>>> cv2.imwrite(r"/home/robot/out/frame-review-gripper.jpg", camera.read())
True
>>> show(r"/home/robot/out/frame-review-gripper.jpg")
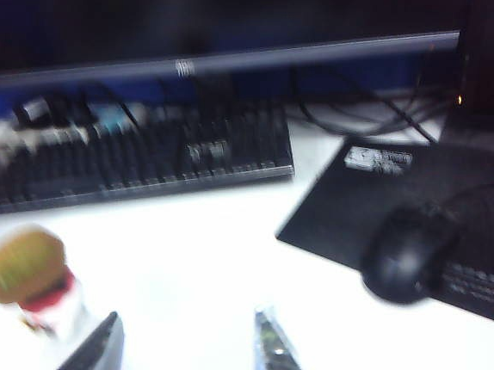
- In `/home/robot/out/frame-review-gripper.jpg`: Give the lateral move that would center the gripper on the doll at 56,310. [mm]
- The off-center distance of the doll at 56,310 from the gripper centerline is 144 millimetres left.
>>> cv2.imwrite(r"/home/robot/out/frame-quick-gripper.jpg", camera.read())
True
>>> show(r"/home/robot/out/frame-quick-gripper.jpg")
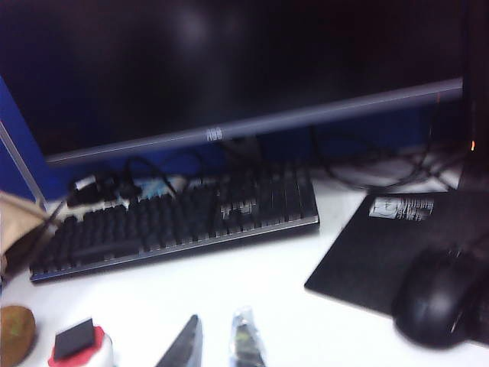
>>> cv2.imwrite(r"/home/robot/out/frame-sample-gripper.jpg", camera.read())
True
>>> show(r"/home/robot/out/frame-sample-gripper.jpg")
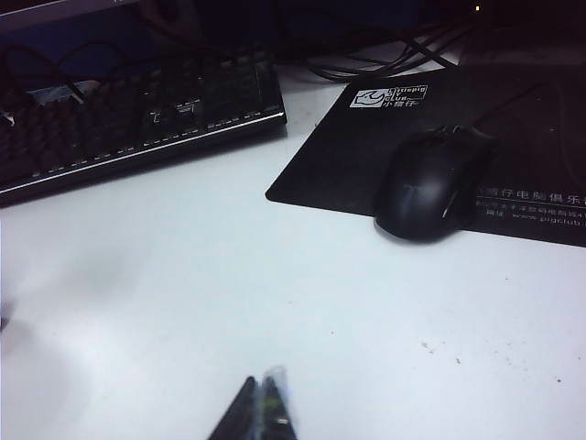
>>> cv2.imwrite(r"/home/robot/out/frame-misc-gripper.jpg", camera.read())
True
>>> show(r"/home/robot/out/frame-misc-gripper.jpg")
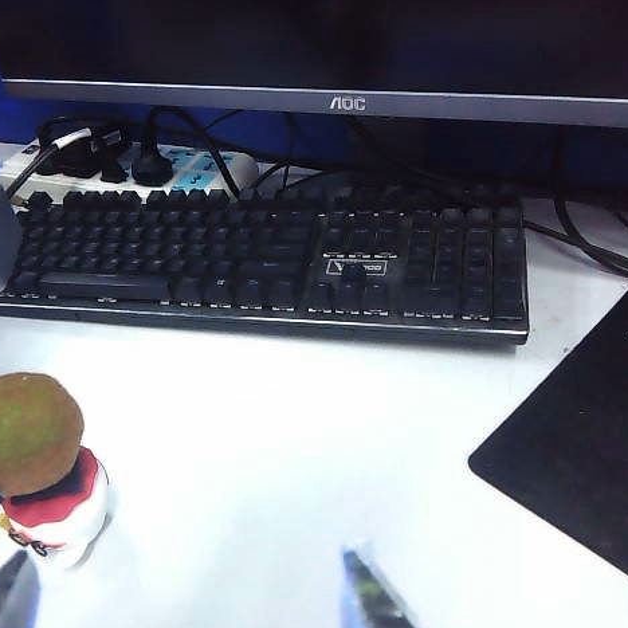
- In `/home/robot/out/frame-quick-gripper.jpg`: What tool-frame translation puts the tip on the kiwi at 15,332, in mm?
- The end effector reaches the kiwi at 15,332 with its fingertips after moving 251 millimetres left, 258 millimetres down and 171 millimetres forward.
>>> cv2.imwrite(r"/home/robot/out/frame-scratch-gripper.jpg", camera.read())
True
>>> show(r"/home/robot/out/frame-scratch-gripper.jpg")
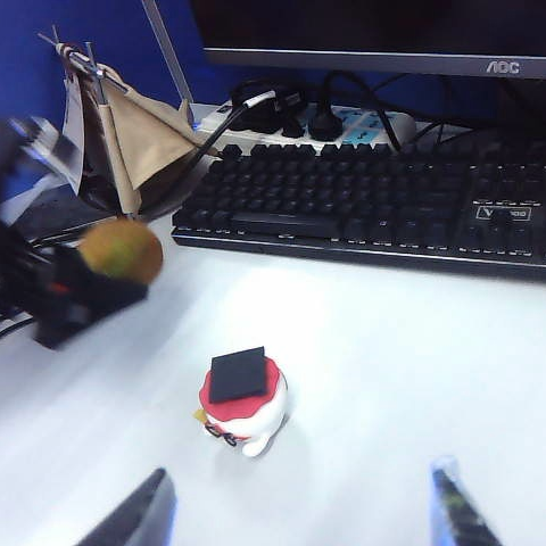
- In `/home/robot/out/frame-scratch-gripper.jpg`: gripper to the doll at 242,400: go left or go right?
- Aligning the TCP with the doll at 242,400 requires a shift to the left.
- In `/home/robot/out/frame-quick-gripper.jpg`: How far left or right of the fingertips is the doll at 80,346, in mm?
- The lateral offset of the doll at 80,346 from the gripper fingertips is 144 millimetres left.
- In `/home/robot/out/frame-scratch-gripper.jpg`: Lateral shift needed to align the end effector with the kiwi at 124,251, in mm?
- Measured sideways from the fingers, the position of the kiwi at 124,251 is 150 millimetres left.
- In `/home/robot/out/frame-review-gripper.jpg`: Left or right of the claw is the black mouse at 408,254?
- The black mouse at 408,254 is positioned to the gripper's right.
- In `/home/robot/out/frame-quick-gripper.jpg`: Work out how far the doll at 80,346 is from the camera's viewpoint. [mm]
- The z-distance from the camera to the doll at 80,346 is 312 millimetres.
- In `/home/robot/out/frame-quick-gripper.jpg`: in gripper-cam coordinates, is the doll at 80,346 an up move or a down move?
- For pointing at the doll at 80,346, the required shift in the wrist image is down.
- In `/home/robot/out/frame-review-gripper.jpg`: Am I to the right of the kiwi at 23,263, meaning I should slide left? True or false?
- true
